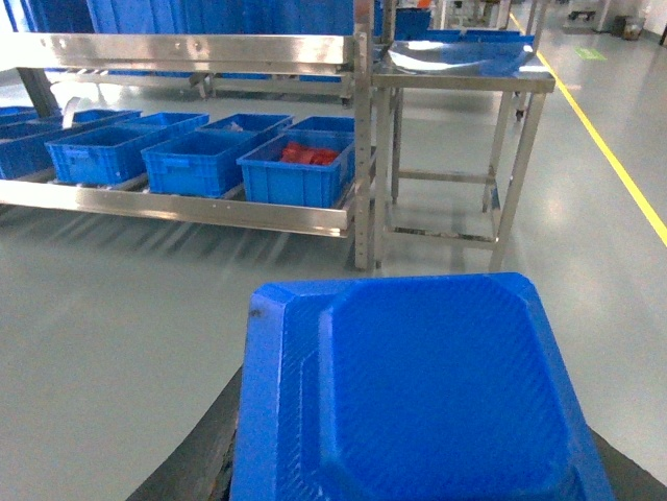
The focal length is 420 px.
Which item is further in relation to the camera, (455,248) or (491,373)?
(455,248)

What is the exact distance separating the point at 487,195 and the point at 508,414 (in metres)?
2.217

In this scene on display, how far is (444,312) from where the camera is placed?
66 mm

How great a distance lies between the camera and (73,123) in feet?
6.928

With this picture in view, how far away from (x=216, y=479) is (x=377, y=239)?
1651 mm

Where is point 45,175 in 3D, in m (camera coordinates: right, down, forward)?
(-1.272, -0.368, 1.788)

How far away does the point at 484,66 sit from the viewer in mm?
1394

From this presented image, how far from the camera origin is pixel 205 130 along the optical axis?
192.2 centimetres

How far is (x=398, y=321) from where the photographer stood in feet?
0.215

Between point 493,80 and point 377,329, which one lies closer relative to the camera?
point 377,329

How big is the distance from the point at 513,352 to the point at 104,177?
1.948 metres

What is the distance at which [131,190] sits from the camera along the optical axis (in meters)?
1.703

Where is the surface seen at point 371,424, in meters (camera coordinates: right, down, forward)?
(0.004, 0.024, 0.061)

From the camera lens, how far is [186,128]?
2165mm

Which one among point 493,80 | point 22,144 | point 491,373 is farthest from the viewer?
point 22,144

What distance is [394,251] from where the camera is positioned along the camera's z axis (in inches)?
74.35

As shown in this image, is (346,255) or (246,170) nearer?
(246,170)

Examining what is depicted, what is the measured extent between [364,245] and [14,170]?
4.833ft

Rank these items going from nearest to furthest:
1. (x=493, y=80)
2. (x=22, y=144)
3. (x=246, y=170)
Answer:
(x=493, y=80)
(x=246, y=170)
(x=22, y=144)

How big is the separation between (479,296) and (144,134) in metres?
2.261

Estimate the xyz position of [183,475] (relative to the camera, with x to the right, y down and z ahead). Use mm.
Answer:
(-25, 34, 66)

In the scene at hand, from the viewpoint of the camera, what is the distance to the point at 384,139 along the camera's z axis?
1.440 metres

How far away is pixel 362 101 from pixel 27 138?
4.717 feet
